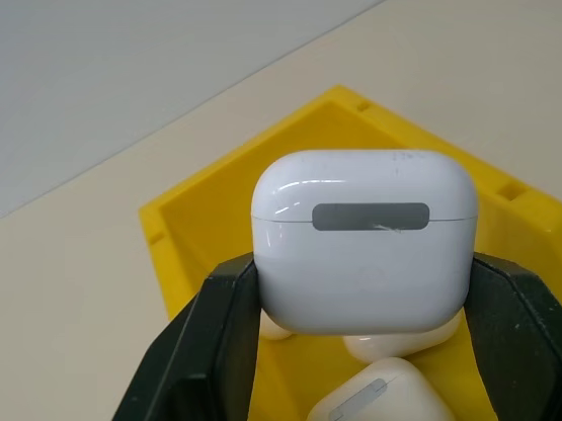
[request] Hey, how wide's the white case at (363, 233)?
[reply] About 1.9 inches.
